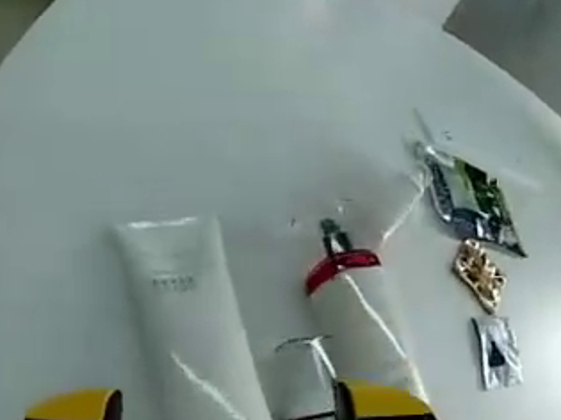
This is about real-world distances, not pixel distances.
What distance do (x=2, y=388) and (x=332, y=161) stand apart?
283 mm

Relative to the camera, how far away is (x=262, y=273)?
0.22 m

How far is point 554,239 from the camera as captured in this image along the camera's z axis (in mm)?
444

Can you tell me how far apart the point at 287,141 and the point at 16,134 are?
0.683 ft

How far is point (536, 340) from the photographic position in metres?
0.30

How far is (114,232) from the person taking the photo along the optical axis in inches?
7.79

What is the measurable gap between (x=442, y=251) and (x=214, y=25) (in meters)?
0.33

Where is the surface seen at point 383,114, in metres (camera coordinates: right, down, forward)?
(0.118, -0.106, 0.403)

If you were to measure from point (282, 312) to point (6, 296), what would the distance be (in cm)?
15.3

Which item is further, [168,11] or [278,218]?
[168,11]

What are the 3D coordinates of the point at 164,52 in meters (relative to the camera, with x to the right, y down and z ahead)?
(-0.105, -0.149, 0.319)

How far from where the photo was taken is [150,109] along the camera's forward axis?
267 mm

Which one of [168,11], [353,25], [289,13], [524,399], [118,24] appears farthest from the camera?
[353,25]

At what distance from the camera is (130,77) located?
0.28 m

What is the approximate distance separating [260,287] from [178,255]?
5.1 centimetres

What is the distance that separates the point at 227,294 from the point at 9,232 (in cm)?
12.7

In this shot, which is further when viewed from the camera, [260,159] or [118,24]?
[118,24]

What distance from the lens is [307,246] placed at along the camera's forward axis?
24.8 centimetres

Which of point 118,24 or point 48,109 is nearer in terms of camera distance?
point 48,109

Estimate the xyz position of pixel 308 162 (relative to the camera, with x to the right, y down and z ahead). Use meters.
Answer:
(0.023, -0.038, 0.299)

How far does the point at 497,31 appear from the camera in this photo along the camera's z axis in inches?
103.04

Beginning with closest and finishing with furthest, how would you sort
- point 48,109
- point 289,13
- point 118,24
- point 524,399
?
point 48,109
point 524,399
point 118,24
point 289,13

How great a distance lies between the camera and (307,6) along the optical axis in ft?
1.78
